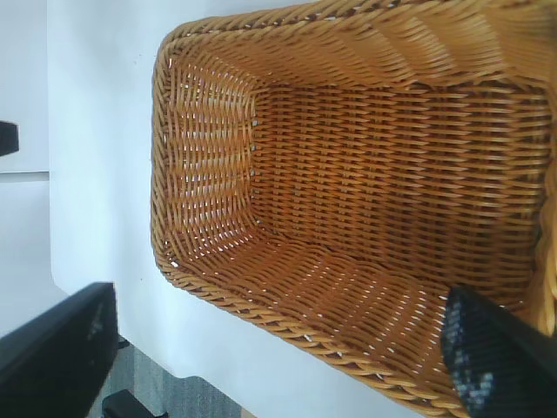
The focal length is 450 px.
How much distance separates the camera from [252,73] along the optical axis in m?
0.34

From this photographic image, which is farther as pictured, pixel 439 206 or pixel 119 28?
pixel 119 28

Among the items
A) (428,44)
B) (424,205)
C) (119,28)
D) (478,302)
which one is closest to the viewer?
(478,302)

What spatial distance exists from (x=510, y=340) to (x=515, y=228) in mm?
175

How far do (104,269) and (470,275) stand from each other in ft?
1.51

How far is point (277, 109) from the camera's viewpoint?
1.151 feet

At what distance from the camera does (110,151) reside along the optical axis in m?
0.54

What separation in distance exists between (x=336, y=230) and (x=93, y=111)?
385mm

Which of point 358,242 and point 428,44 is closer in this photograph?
point 428,44

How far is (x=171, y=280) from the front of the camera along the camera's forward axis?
33.2 centimetres

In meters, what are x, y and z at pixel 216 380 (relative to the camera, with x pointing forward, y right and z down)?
(0.434, -0.063, 0.175)

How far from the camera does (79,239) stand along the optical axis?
2.019 ft

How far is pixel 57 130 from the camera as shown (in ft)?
2.07

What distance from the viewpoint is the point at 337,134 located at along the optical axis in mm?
317

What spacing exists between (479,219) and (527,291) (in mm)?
45

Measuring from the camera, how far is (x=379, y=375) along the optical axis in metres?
0.22

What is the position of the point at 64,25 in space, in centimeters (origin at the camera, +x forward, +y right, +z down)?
(59.2, -28.5, -22.8)

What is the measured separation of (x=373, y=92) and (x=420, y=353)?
0.539 ft

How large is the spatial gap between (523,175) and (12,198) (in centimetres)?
69.8

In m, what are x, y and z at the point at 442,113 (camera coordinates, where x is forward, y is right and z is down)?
(0.265, 0.095, -0.050)

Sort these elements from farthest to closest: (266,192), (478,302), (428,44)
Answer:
(266,192) > (428,44) > (478,302)

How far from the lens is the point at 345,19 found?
21.8 centimetres
